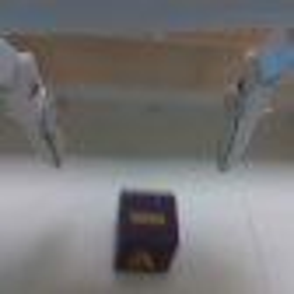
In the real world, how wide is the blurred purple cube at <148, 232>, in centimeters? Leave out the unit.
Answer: 3.2
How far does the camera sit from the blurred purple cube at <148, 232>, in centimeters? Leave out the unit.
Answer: 20.8
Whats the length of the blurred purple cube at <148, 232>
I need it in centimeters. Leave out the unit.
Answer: 4.8
